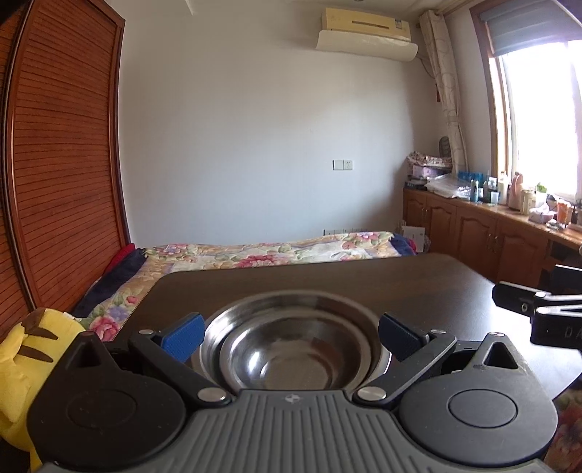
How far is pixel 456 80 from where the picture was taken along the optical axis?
5.303 feet

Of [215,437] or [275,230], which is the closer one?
[215,437]

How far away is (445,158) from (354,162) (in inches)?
31.44

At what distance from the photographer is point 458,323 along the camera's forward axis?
34.6 cm

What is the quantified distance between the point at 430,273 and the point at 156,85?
2.396 m

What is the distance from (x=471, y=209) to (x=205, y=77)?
86.95 inches

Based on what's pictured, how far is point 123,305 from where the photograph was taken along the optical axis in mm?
784

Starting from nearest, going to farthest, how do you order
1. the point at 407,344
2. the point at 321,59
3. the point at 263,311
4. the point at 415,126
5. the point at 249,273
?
1. the point at 407,344
2. the point at 263,311
3. the point at 249,273
4. the point at 321,59
5. the point at 415,126

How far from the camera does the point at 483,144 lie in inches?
62.39

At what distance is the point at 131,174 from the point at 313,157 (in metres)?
1.572

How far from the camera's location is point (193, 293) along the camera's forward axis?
18.61 inches

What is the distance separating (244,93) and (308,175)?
0.878 metres

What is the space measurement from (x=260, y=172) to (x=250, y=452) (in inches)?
86.72

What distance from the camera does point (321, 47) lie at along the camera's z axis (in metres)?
1.751

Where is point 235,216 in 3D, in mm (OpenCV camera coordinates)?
(-493, -303, 2203)

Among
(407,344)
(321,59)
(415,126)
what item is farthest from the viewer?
(415,126)

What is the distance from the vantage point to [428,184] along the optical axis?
1889 mm

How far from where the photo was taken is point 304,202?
7.337 ft

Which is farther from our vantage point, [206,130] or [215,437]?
[206,130]

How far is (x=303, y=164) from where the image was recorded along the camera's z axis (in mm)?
2138

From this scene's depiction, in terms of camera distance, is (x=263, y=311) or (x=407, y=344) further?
(x=263, y=311)

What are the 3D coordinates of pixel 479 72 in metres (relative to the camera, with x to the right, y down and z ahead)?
(1.422, -1.398, 1.364)

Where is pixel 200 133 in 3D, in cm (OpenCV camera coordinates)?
(-76.3, -96.6, 194.7)
